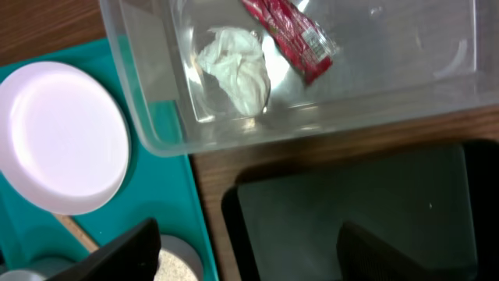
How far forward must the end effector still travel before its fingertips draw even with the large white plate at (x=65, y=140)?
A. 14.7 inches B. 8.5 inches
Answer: B
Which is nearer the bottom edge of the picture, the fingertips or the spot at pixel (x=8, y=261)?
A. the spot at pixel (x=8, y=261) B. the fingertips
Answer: A
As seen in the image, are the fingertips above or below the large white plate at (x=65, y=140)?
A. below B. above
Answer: A
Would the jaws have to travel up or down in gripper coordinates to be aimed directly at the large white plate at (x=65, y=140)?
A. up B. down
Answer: B
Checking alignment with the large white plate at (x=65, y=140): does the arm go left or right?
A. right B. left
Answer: B
